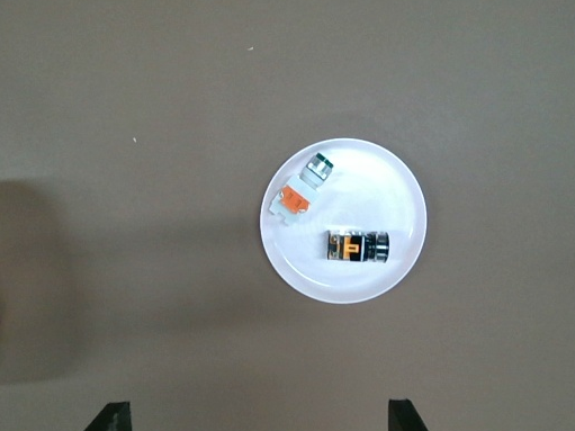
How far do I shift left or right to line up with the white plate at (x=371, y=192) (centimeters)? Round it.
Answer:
Right by 11 centimeters.
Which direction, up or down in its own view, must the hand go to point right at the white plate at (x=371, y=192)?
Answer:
Up.
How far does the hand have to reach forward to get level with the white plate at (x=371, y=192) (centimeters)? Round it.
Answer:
34 centimeters.
